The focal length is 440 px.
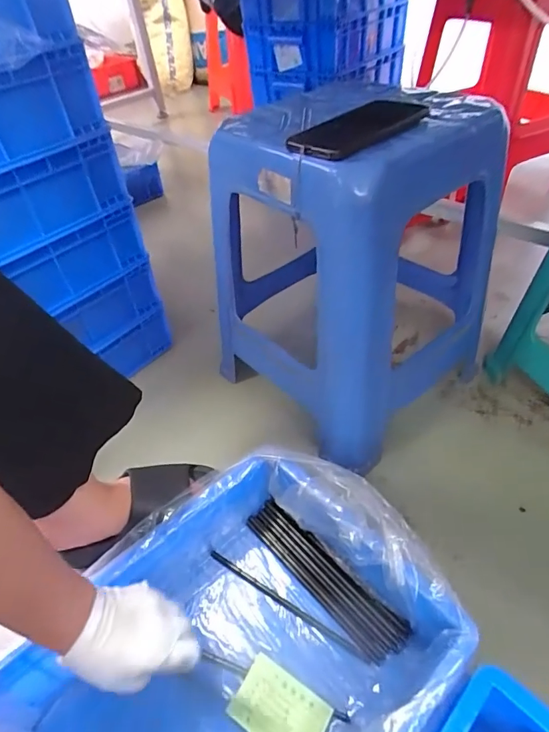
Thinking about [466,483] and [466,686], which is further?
[466,483]

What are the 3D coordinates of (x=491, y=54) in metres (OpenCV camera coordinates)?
(0.530, -0.760, 1.065)

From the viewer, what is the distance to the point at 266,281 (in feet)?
2.596

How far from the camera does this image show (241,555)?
0.592 meters

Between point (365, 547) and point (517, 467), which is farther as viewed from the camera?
point (517, 467)

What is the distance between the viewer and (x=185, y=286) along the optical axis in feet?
4.274

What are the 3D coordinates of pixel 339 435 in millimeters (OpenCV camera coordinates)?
(94, 99, 624)

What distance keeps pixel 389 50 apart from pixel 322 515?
1144mm

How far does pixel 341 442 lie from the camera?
0.630 metres

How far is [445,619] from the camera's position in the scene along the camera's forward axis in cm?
41.8

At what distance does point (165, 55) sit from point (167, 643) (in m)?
2.705

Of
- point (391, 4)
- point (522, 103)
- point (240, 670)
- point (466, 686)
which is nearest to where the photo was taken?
point (466, 686)

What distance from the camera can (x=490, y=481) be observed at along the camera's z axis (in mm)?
650

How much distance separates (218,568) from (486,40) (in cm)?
127.3

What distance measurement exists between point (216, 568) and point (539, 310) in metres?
0.585

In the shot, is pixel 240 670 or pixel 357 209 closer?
pixel 357 209

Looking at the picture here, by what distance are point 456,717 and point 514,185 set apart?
134.8cm

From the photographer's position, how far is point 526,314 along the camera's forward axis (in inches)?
25.96

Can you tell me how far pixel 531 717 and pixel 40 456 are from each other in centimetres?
51.6

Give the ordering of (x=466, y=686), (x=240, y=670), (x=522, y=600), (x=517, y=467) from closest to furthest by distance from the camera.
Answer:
(x=466, y=686) < (x=240, y=670) < (x=522, y=600) < (x=517, y=467)

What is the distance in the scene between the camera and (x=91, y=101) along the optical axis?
61.0cm

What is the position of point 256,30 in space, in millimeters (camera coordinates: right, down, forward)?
(-45, -823, 1071)

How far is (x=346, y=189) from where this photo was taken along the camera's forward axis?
0.426 meters
